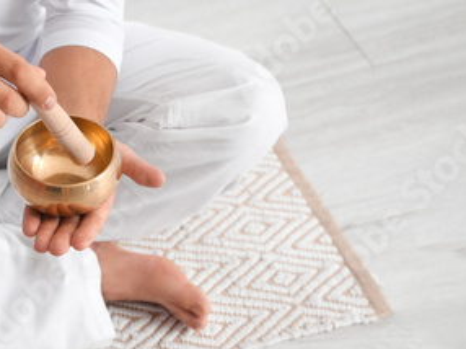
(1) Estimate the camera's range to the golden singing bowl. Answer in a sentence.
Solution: From where the picture was taken, the golden singing bowl is about 4.5 feet away.
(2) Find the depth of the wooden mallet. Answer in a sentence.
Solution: The distance from the camera to the wooden mallet is 4.1 feet.
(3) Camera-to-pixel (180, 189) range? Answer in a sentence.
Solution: The camera's distance to pixel (180, 189) comes out to 5.3 feet.
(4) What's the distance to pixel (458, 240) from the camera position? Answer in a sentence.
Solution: The picture puts pixel (458, 240) at a depth of 5.8 feet.
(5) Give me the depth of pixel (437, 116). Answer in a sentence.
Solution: In camera coordinates, pixel (437, 116) has a depth of 6.4 feet.
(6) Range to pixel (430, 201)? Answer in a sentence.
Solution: Pixel (430, 201) is at a depth of 6.0 feet.
